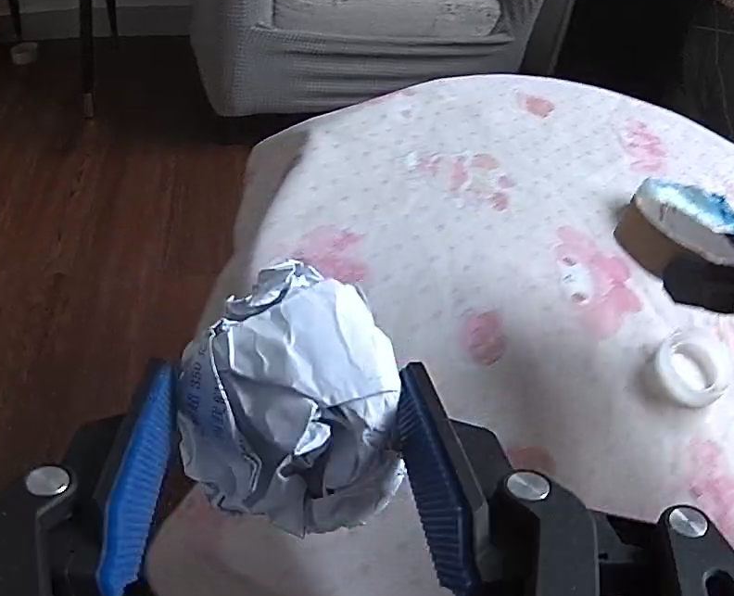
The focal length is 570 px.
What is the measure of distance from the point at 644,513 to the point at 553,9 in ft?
5.304

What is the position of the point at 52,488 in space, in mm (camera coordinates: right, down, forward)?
(-45, 30, 72)

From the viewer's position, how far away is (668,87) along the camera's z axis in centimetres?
160.2

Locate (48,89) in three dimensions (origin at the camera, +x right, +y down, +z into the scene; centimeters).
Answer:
(-80.7, -52.3, 122.0)

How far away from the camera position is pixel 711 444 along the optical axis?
0.211 metres

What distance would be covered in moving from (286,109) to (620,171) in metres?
0.843

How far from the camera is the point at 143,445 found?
89 mm

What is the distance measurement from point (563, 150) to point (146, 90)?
121.2cm

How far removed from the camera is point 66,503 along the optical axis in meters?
0.071

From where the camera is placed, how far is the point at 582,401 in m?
0.218

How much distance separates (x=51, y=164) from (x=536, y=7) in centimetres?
107.9

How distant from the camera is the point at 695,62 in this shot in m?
1.485

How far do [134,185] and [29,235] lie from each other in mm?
234

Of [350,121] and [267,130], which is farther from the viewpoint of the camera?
[267,130]

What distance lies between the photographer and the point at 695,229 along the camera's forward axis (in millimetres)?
209

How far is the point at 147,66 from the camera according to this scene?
1.351m

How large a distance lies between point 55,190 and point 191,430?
1.057 m

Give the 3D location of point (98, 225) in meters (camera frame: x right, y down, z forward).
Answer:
(-0.482, -0.124, 0.941)

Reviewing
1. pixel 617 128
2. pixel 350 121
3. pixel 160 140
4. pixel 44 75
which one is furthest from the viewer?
pixel 44 75

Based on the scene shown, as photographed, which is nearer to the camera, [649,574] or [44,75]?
[649,574]

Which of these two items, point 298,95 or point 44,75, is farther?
point 44,75

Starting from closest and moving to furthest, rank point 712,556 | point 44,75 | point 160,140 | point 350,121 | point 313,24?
point 712,556, point 350,121, point 313,24, point 160,140, point 44,75

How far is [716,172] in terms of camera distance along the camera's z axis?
37.4cm
